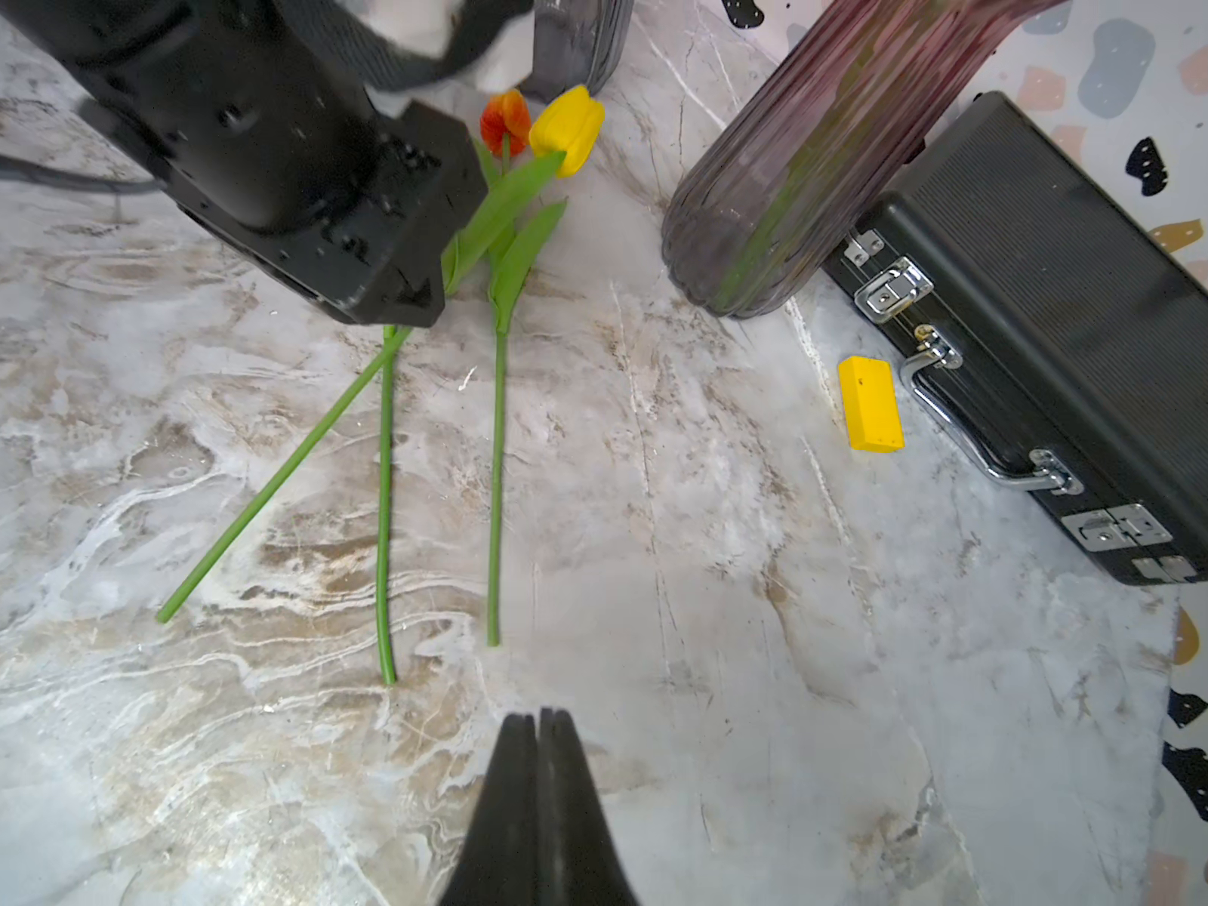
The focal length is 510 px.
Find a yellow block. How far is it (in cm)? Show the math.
Location: (875, 426)
Edge pixels: (863, 357), (878, 451)
Span in pixels = √((878 − 863)² + (451 − 357)²) = 95 px
Real span ≈ 6.2 cm
Distance from the camera = focal length × real span / span in pixels = 510 × 6.2 / 95 = 33.3 cm
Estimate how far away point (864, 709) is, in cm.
29.2
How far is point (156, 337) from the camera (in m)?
0.263
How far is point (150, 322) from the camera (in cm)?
26.5
